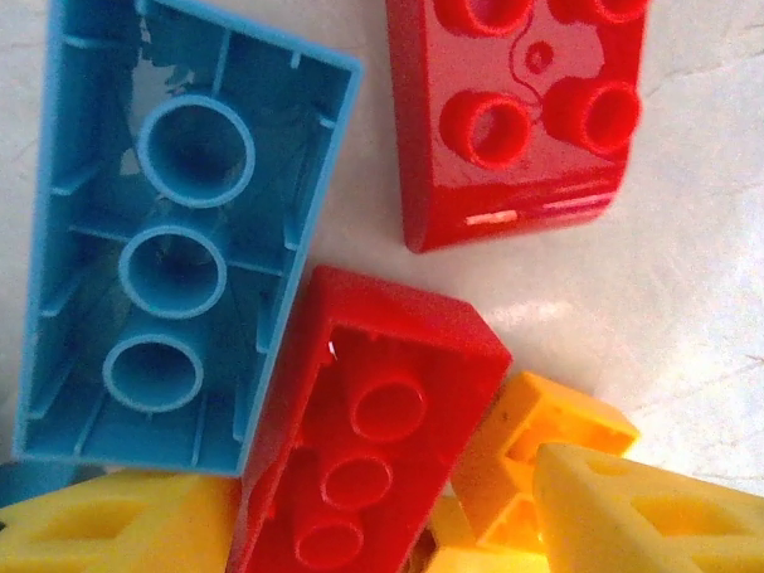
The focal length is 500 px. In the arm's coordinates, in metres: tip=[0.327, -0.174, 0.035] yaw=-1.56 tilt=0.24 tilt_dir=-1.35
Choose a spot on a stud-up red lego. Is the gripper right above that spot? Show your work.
Stud-up red lego: at (529, 105)
Spot straight below the gripper: (387, 469)
Error right in the image ≈ 0.019 m
Error up in the image ≈ 0.065 m
Image right, in the arm's axes = (cos(yaw), sin(yaw)) = (cos(-1.56), sin(-1.56)) = (0.011, -1.000)
Image up, in the arm's axes = (-sin(yaw), cos(yaw)) = (1.000, 0.011)
Move = error right × image right + error up × image up = 0.019 × (0.011, -1.000) + 0.065 × (1.000, 0.011) = (0.065, -0.018) m
Goal = tip + move = (0.327, -0.174) + (0.065, -0.018) = (0.392, -0.192) m
Length of the move = √(0.065² + (-0.018)²) = 0.067 m
Lined up (within 0.02 m)? 0.067 ≥ 0.02, so no
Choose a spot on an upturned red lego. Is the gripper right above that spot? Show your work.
Upturned red lego: at (366, 443)
Spot straight below the gripper: (387, 469)
Error right in the image ≈ -0.004 m
Error up in the image ≈ 0.010 m
Image right, in the arm's axes = (cos(yaw), sin(yaw)) = (cos(-1.56), sin(-1.56)) = (0.011, -1.000)
Image up, in the arm's axes = (-sin(yaw), cos(yaw)) = (1.000, 0.011)
Move = error right × image right + error up × image up = -0.004 × (0.011, -1.000) + 0.010 × (1.000, 0.011) = (0.010, 0.004) m
Goal = tip + move = (0.327, -0.174) + (0.010, 0.004) = (0.337, -0.170) m
Length of the move = √(0.010² + 0.004²) = 0.011 m
Lined up (within 0.02 m)? 0.011 < 0.02, so yes
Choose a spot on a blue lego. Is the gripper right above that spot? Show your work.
Blue lego: at (178, 229)
Spot straight below the gripper: (387, 469)
Error right in the image ≈ -0.028 m
Error up in the image ≈ 0.049 m
Image right, in the arm's axes = (cos(yaw), sin(yaw)) = (cos(-1.56), sin(-1.56)) = (0.011, -1.000)
Image up, in the arm's axes = (-sin(yaw), cos(yaw)) = (1.000, 0.011)
Move = error right × image right + error up × image up = -0.028 × (0.011, -1.000) + 0.049 × (1.000, 0.011) = (0.049, 0.029) m
Goal = tip + move = (0.327, -0.174) + (0.049, 0.029) = (0.376, -0.145) m
Length of the move = √(0.049² + 0.029²) = 0.057 m
Lined up (within 0.02 m)? 0.057 ≥ 0.02, so no
